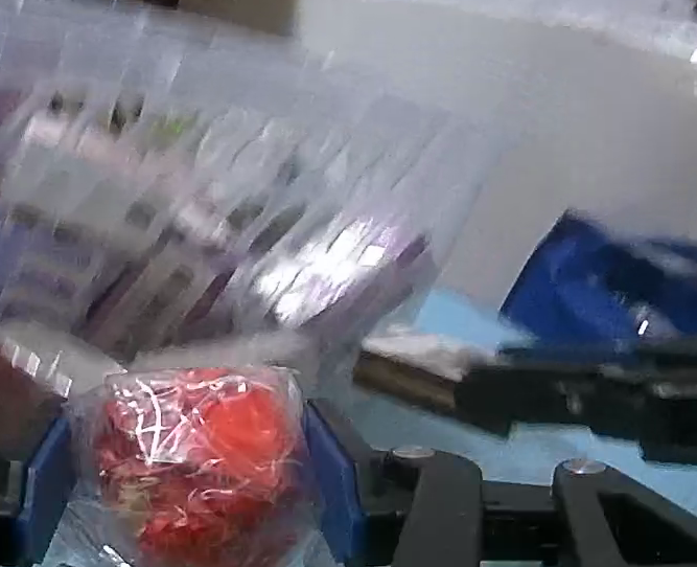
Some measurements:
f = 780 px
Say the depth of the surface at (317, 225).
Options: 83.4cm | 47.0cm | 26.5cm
26.5cm
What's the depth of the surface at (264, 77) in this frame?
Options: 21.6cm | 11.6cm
21.6cm
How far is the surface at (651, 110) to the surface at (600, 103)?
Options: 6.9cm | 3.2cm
6.9cm
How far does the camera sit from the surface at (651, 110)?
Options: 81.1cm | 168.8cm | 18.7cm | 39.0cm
81.1cm
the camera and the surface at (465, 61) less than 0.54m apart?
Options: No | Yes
No
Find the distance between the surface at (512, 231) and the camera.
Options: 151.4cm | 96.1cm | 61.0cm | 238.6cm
96.1cm
